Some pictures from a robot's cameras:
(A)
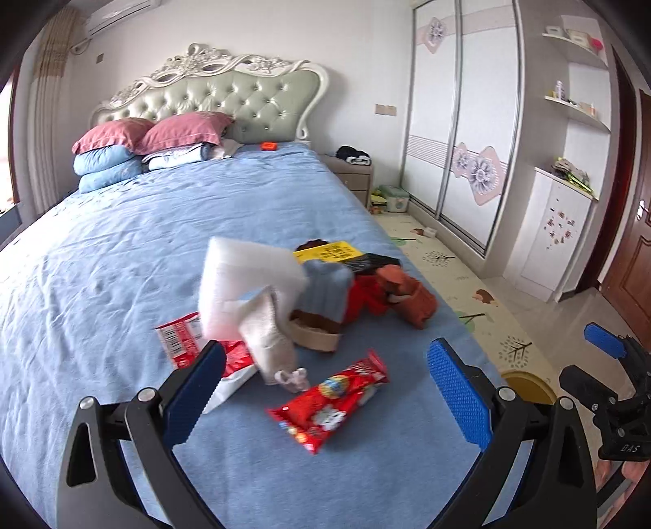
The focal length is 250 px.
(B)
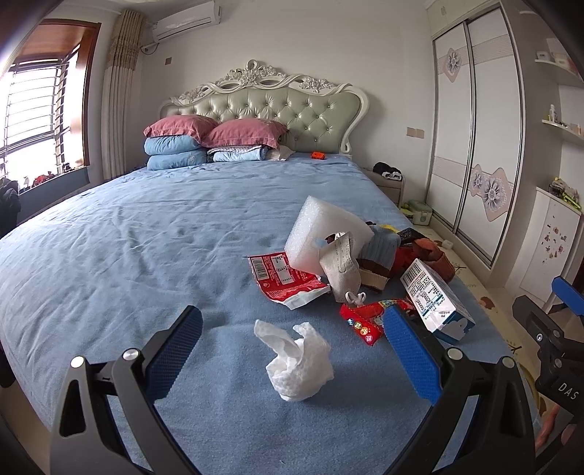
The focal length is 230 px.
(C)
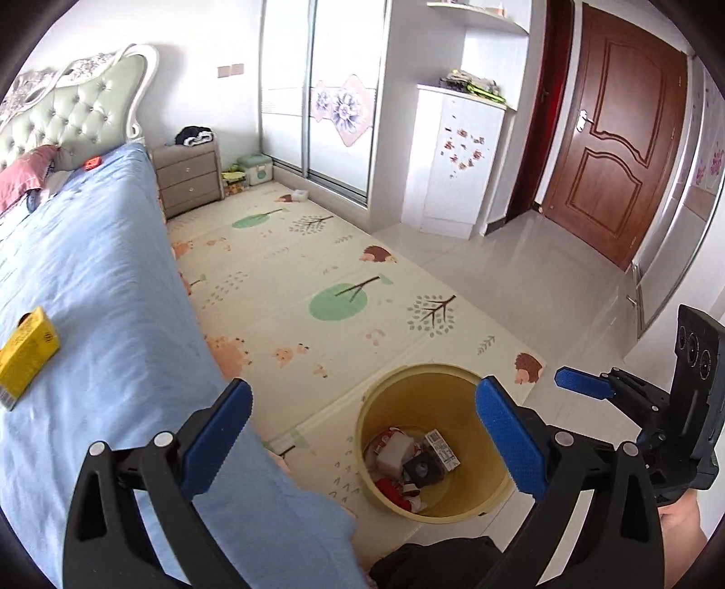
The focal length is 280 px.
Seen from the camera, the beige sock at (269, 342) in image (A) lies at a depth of 7.5 in.
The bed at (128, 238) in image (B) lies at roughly 16.4 in from the camera.
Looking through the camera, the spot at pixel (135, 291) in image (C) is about 9.2 in away.
